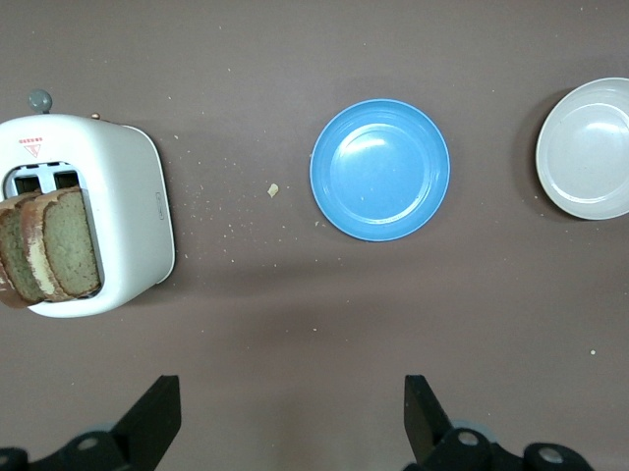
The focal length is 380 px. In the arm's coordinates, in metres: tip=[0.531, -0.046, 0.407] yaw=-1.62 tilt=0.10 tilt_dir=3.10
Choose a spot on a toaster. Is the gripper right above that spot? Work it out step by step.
Toaster: pixel (51, 152)
Where the gripper would land: (310, 228)
Error right in the picture: about -0.265 m
Error up in the picture: about 0.112 m
Picture right, in the arm's axes = (cos(yaw), sin(yaw)) = (cos(-1.62), sin(-1.62)) = (-0.049, -0.999)
Picture up, in the arm's axes = (-sin(yaw), cos(yaw)) = (0.999, -0.049)
Move = error right * picture right + error up * picture up = -0.265 * (-0.049, -0.999) + 0.112 * (0.999, -0.049) = (0.125, 0.259) m
New position = tip + move = (0.531, -0.046) + (0.125, 0.259) = (0.656, 0.213) m
Length of the move = sqrt(0.125^2 + 0.259^2) = 0.288 m
Lined up (within 0.02 m)? 0.288 >= 0.02, so no
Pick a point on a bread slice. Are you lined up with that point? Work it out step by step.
Bread slice: pixel (55, 230)
Where the gripper would land: (310, 228)
Error right in the picture: about -0.237 m
Error up in the picture: about 0.037 m
Picture right, in the arm's axes = (cos(yaw), sin(yaw)) = (cos(-1.62), sin(-1.62)) = (-0.049, -0.999)
Picture up, in the arm's axes = (-sin(yaw), cos(yaw)) = (0.999, -0.049)
Move = error right * picture right + error up * picture up = -0.237 * (-0.049, -0.999) + 0.037 * (0.999, -0.049) = (0.049, 0.235) m
New position = tip + move = (0.531, -0.046) + (0.049, 0.235) = (0.580, 0.189) m
Length of the move = sqrt(0.049^2 + 0.235^2) = 0.240 m
Lined up (within 0.02 m)? 0.240 >= 0.02, so no
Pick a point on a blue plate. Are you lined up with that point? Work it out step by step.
Blue plate: pixel (380, 161)
Where the gripper would land: (310, 228)
Error right in the picture: about 0.104 m
Error up in the picture: about 0.096 m
Picture right, in the arm's axes = (cos(yaw), sin(yaw)) = (cos(-1.62), sin(-1.62)) = (-0.049, -0.999)
Picture up, in the arm's axes = (-sin(yaw), cos(yaw)) = (0.999, -0.049)
Move = error right * picture right + error up * picture up = 0.104 * (-0.049, -0.999) + 0.096 * (0.999, -0.049) = (0.091, -0.109) m
New position = tip + move = (0.531, -0.046) + (0.091, -0.109) = (0.622, -0.155) m
Length of the move = sqrt(0.091^2 + (-0.109)^2) = 0.142 m
Lined up (within 0.02 m)? 0.142 >= 0.02, so no
